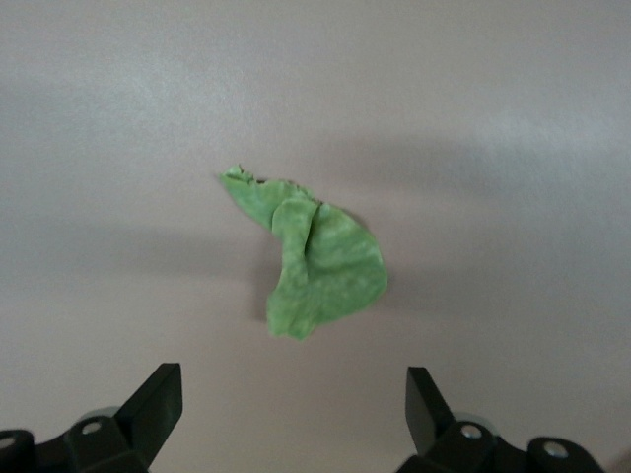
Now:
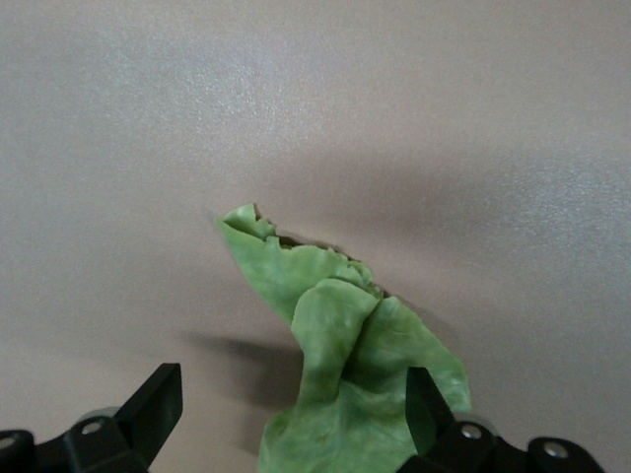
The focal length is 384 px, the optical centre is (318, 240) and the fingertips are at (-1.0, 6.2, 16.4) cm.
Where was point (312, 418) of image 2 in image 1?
[292, 276]
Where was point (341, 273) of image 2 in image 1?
[294, 194]
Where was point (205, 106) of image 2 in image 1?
[201, 112]
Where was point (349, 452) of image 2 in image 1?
[316, 294]
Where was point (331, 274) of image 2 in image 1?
[289, 195]
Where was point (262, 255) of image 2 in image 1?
[248, 192]
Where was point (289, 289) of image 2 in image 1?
[267, 208]
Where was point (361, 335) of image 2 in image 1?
[312, 227]
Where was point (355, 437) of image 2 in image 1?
[318, 284]
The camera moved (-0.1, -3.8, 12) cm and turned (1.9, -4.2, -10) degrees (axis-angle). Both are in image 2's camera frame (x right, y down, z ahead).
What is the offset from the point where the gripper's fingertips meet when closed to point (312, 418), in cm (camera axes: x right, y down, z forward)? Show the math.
In image 1: (292, 276)
Lens distortion: small
Without the rotation = (292, 276) rotated by (-1.9, 4.2, 10) degrees = (313, 286)
Disparity in y = 286 - 418 = -132 px
Pixels from centre = 286 - 240 = 46 px
Depth = (focal length * move down - pixels from centre * move ahead) / disparity = (384 * (-3.8) - 46 * 12) / (-132) = (-1459.2 - 552) / (-132) = -2011.2 / (-132) = 15.2 cm
Right of the camera = (x - centre x) * depth / focal length = (312 - 318) * 15.2 / 384 = -0.2 cm
Down from the camera = (y - centre y) * depth / focal length = (418 - 240) * 15.2 / 384 = 7.0 cm
Offset = (right, down, depth) - fingertips = (-0.2, 7.0, 15.2) - (-1.0, 6.2, 16.4) = (0.8, 0.8, -1.2) cm
Between the fingers? yes
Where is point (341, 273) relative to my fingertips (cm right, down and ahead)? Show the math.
In image 1: (294, 194)
Lens distortion: small
Without the rotation = (294, 194) rotated by (-1.9, 4.2, 10) degrees = (329, 206)
Disparity in y = 206 - 273 = -67 px
Pixels from centre = 206 - 240 = -34 px
Depth = (focal length * move down - pixels from centre * move ahead) / disparity = (384 * (-3.8) - (-34) * 12) / (-67) = (-1459.2 - (-408)) / (-67) = -1051.2 / (-67) = 15.7 cm
Right of the camera = (x - centre x) * depth / focal length = (341 - 318) * 15.7 / 384 = 0.9 cm
Down from the camera = (y - centre y) * depth / focal length = (273 - 240) * 15.7 / 384 = 1.3 cm
Offset = (right, down, depth) - fingertips = (0.9, 1.3, 15.7) - (-1.0, 6.2, 16.4) = (1.9, -4.9, -0.7) cm
Between the fingers? no
